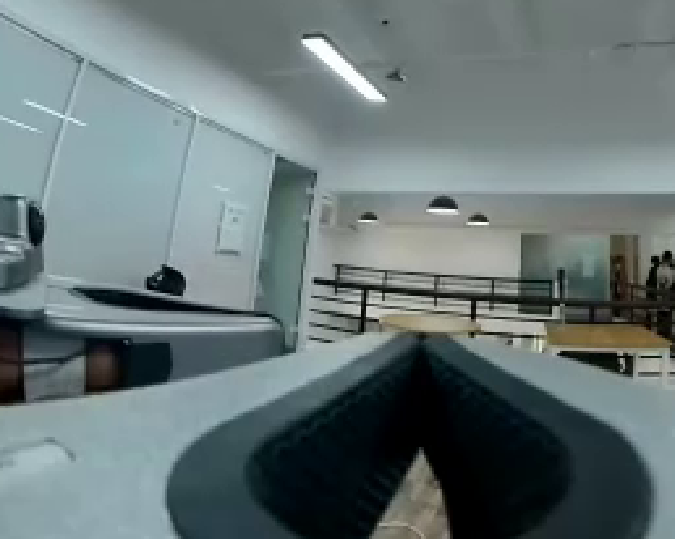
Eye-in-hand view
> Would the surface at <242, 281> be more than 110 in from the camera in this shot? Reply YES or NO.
YES
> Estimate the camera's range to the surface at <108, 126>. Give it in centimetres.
~261.6 cm
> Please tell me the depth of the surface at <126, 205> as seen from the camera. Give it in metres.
~2.898 m
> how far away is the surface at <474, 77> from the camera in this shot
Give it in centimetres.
~407.7 cm
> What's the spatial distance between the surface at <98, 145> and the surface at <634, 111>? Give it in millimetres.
~5027 mm
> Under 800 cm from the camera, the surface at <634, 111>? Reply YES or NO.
YES
